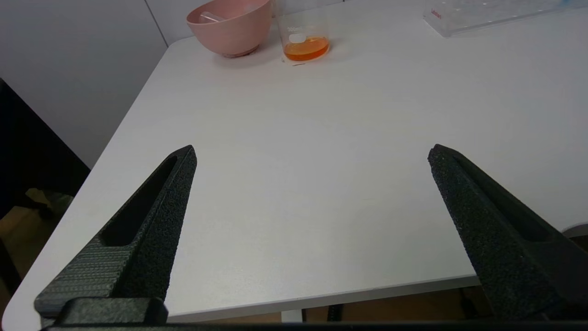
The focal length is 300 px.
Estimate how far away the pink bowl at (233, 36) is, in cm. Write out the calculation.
Real size ≈ 12.8 cm
Edge pixels: (190, 28), (269, 28)
Apparent size = 269 - 190 = 79 px
Depth = focal length * real size / apparent size = 300 * 12.8 / 79 = 48.6 cm
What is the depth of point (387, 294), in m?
0.21
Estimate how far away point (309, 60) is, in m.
0.45
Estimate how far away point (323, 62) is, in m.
0.44
